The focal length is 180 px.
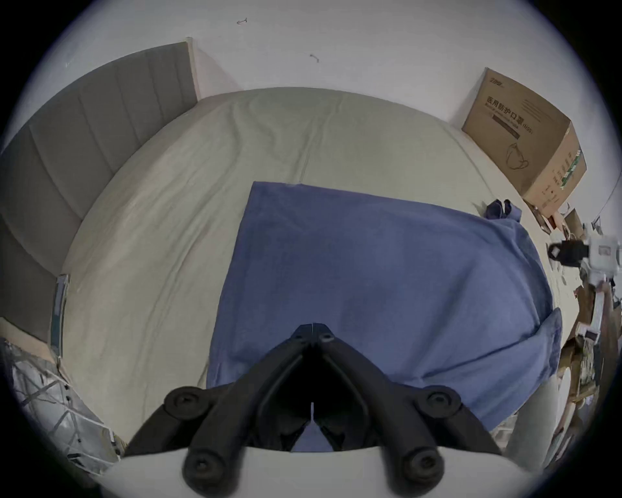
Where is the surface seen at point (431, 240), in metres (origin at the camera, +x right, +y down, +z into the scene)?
(0.164, -0.012, 0.218)

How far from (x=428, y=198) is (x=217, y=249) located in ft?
1.056

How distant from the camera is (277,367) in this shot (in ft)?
0.219

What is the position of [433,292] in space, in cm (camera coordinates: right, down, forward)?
(14.2, 4.9, 18.0)

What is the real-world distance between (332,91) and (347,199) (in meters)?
0.766

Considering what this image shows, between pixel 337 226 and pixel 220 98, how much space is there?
84.0 centimetres

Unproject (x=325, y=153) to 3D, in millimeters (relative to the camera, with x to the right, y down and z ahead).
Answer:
(25, -173, 302)

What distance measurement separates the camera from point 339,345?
0.081 meters

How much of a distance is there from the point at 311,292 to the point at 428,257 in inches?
6.09

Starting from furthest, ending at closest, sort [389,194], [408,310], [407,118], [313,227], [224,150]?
[407,118] > [224,150] > [389,194] > [313,227] > [408,310]

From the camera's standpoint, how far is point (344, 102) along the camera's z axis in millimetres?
526

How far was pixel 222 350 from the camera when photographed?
0.466ft

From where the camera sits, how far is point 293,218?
22.1cm

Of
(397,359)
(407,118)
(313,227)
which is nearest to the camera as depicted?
(397,359)

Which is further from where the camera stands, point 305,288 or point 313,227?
point 313,227

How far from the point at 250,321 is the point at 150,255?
0.555ft

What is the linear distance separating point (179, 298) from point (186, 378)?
0.085m

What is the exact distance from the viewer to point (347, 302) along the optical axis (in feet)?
0.566

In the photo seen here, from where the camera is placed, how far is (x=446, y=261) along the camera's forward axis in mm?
203

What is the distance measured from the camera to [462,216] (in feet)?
0.825

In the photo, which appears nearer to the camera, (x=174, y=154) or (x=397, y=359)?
(x=397, y=359)

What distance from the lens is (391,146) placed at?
35.0cm

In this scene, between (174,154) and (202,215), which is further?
(174,154)
